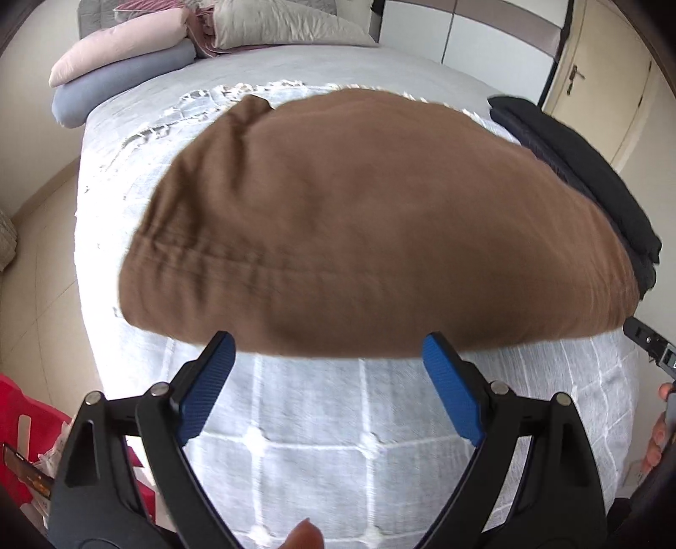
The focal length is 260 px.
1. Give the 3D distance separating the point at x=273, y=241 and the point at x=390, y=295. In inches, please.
Best guess: 3.1 inches.
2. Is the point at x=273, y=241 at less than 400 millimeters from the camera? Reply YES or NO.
YES
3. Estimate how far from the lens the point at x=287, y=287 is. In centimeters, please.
Close to 14.2 centimeters.
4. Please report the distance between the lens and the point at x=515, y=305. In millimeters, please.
Depth: 145 millimeters.
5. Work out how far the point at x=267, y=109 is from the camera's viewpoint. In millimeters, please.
Looks like 299 millimeters.
